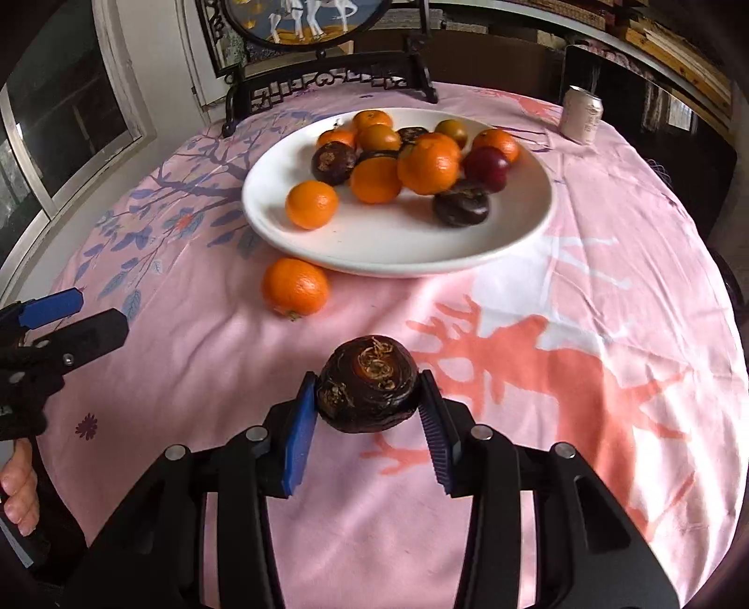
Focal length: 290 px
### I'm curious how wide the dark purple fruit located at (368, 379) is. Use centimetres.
Approximately 4 cm

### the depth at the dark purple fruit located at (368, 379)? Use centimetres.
Approximately 11 cm

